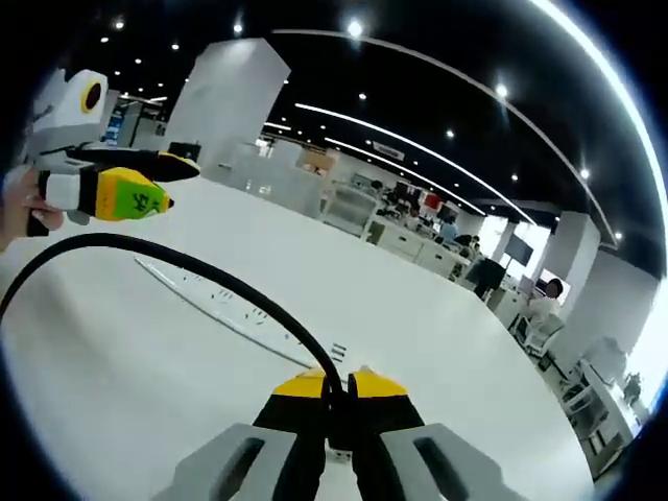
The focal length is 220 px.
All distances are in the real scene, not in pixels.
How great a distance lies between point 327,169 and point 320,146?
7.531 ft

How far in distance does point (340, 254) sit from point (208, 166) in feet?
8.306

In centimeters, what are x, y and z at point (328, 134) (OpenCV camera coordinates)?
(-19.4, -290.0, 428.3)

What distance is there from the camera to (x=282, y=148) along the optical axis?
1938mm

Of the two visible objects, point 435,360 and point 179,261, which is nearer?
point 179,261

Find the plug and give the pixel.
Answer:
(338, 451)

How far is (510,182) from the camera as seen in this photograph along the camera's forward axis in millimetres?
3419

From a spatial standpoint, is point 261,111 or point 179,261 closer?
point 179,261

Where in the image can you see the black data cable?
(192, 262)

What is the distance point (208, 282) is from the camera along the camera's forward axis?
0.686 feet

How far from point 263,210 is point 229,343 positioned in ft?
1.698

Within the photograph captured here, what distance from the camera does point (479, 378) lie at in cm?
22.8

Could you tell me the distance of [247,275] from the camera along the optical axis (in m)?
0.261

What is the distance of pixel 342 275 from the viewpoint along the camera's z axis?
389mm

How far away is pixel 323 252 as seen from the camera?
0.462 m

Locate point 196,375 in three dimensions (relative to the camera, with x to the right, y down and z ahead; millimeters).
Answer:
(-95, 75, 114)

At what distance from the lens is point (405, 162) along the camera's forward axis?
4.441m

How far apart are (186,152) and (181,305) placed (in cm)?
256.0

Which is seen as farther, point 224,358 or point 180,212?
point 180,212
